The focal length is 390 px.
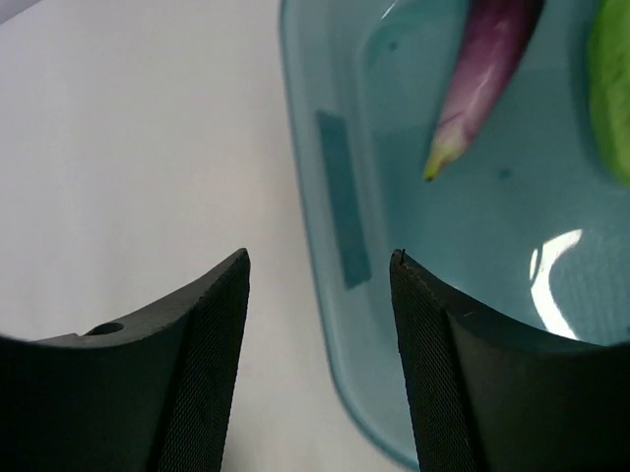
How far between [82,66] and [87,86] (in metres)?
0.027

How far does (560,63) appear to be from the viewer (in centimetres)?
26.6

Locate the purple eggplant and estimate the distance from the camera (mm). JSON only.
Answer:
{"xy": [487, 69], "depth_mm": 245}

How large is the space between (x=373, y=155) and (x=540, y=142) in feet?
0.403

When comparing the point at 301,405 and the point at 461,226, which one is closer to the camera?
the point at 461,226

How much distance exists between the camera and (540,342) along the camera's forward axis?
0.068 metres

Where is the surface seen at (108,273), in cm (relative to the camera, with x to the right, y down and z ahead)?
(-24.6, 4.1, 44.6)

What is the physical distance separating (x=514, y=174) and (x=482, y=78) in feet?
0.248

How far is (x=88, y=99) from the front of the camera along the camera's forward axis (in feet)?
1.501

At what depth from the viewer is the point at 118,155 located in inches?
17.21

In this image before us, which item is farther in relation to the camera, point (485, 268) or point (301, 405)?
point (301, 405)

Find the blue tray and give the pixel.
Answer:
(320, 286)

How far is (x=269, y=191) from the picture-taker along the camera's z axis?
361 mm

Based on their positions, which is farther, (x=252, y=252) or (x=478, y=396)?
(x=252, y=252)

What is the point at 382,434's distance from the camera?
241mm

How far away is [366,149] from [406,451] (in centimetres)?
22.3

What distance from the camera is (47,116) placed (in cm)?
48.7

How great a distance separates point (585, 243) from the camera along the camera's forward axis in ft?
0.865

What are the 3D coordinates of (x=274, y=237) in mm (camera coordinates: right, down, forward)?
(-42, -1, 361)
